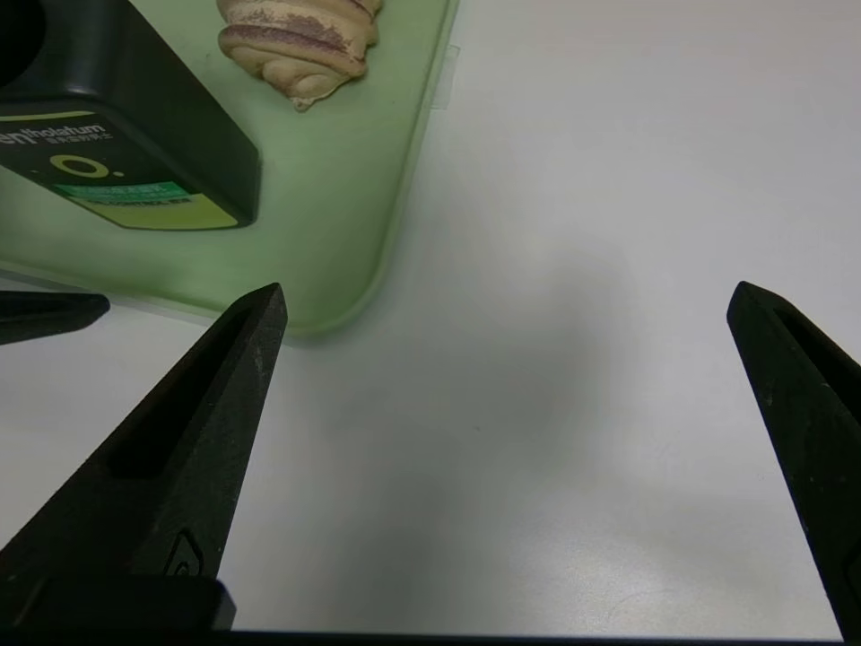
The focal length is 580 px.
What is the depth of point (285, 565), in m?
0.220
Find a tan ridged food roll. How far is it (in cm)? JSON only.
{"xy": [296, 41], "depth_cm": 21.8}
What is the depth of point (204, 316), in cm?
23.8
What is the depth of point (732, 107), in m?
0.238
